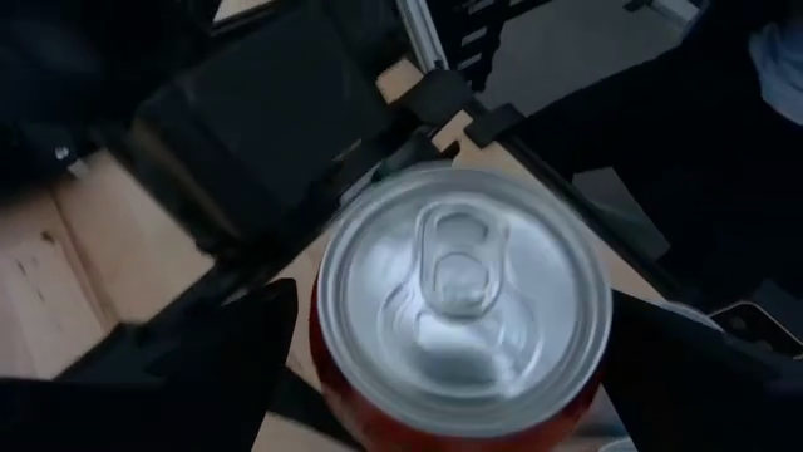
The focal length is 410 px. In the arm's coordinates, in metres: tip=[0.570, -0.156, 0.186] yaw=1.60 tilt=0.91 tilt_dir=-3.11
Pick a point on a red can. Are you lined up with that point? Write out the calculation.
Red can: at (461, 312)
Spot straight below the gripper: (442, 300)
Gap right in the picture ≈ 0.001 m
Gap up in the picture ≈ -0.014 m
Picture right, in the arm's axes = (cos(yaw), sin(yaw)) = (cos(1.60), sin(1.60)) = (-0.029, 1.000)
Picture up, in the arm's axes = (-sin(yaw), cos(yaw)) = (-1.000, -0.029)
Move = gap right * picture right + gap up * picture up = 0.001 * (-0.029, 1.000) + (-0.014) * (-1.000, -0.029) = (0.014, 0.001) m
Target = tip + move = (0.570, -0.156) + (0.014, 0.001) = (0.584, -0.155) m
Distance to move = sqrt(0.014^2 + 0.001^2) = 0.014 m
Lined up (within 0.02 m)? 0.014 < 0.02, so yes
